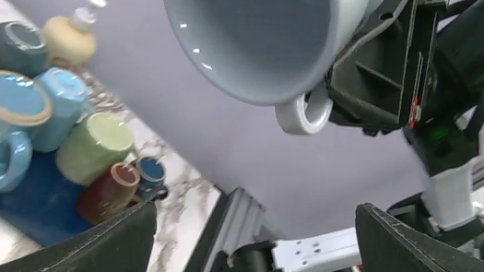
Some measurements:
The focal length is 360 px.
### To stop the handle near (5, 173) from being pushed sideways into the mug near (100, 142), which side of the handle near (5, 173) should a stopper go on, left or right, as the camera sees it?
Right

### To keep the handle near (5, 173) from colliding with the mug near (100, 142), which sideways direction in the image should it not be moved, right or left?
Right

